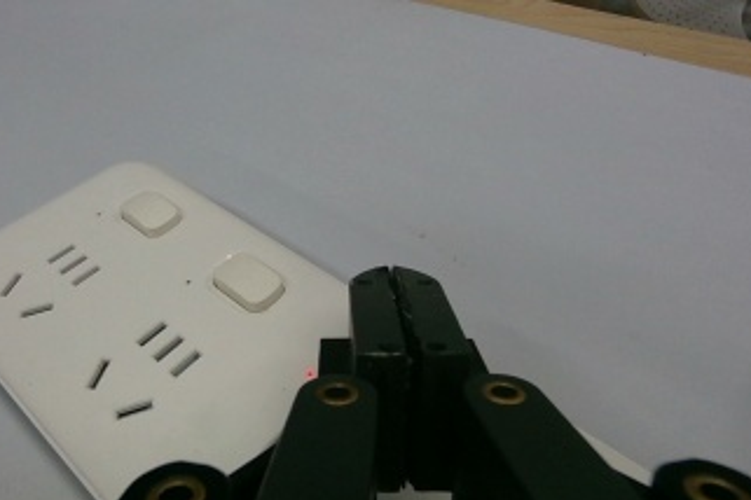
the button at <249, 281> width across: 1.2 centimeters
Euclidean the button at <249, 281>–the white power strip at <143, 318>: 2.6 centimeters
